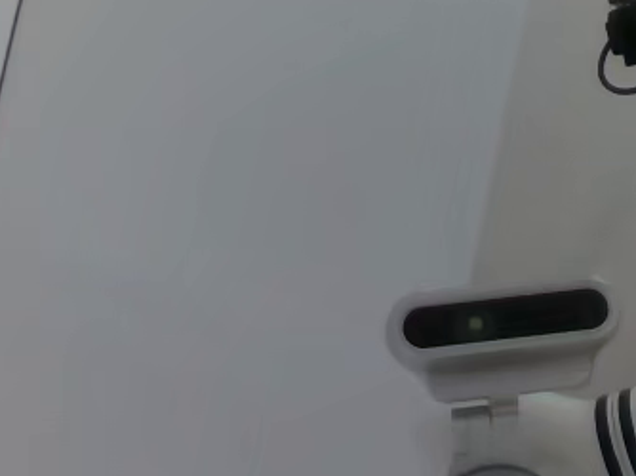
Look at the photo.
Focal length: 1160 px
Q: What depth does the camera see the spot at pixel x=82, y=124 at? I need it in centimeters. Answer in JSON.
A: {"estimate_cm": 91.8}
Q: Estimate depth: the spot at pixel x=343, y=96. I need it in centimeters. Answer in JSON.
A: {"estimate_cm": 91.9}
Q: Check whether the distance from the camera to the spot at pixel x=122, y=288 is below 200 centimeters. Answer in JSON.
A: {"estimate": true}
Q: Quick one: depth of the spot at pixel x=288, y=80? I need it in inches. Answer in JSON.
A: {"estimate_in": 36.3}
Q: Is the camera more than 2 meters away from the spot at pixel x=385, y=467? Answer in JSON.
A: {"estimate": false}
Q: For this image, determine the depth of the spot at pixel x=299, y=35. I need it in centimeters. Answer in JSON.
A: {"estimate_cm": 92.4}
